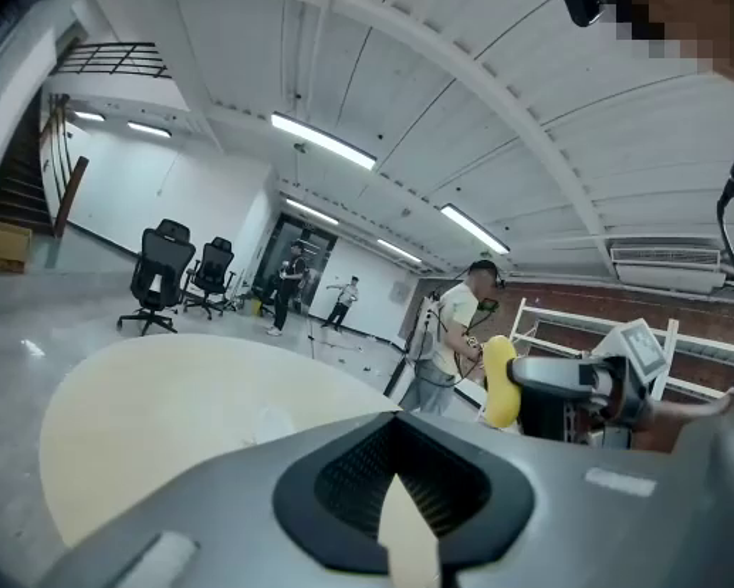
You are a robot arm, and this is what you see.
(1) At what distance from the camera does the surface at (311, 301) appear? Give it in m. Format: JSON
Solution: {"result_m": 5.274}
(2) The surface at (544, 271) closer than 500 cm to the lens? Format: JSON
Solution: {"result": true}
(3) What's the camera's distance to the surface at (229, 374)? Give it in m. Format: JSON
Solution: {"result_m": 0.593}
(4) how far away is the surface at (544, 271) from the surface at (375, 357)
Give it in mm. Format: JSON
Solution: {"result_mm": 3893}
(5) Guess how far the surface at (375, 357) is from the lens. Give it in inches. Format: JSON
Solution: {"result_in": 180.6}
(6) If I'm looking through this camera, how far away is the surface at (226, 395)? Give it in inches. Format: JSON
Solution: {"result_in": 19.1}
